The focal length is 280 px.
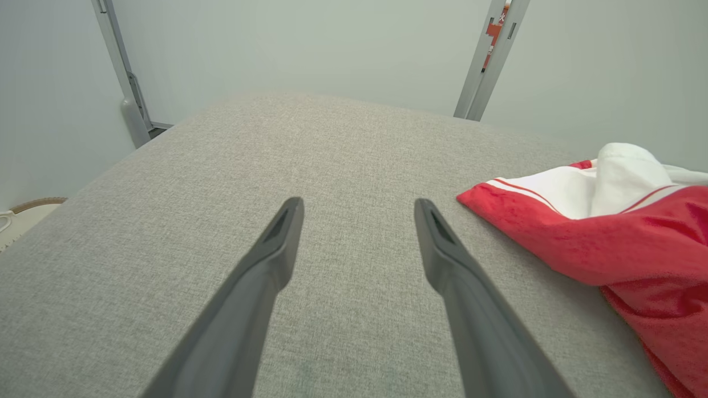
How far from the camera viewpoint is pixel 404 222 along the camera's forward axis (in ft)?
0.79

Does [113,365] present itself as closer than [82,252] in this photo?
Yes

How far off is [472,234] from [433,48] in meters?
0.60

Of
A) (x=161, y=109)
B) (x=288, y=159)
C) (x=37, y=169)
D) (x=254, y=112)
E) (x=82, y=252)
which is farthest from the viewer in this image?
(x=161, y=109)

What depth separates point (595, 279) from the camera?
0.612 ft

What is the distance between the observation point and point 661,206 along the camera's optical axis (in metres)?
0.17

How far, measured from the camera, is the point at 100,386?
0.14 meters

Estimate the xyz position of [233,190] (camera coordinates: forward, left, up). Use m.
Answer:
(0.251, 0.110, 0.008)

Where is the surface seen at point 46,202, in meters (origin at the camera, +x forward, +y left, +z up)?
(0.477, 0.565, -0.006)

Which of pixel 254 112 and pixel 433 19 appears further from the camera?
pixel 433 19

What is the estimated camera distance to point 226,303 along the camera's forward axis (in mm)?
66

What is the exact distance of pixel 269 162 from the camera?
288 millimetres

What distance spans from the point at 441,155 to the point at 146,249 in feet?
0.99

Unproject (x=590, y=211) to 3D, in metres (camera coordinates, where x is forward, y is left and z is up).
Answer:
(0.218, -0.187, -0.010)

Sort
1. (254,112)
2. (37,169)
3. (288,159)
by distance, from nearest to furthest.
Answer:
(288,159) < (254,112) < (37,169)

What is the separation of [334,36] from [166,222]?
63.6cm

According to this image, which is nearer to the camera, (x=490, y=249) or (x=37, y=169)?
(x=490, y=249)

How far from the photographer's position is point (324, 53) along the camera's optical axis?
2.325 feet

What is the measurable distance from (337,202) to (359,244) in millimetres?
49

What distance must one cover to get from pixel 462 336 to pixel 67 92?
75.3 centimetres

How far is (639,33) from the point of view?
0.59 m

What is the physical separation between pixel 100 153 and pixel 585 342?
84.2cm

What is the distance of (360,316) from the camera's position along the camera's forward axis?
181mm
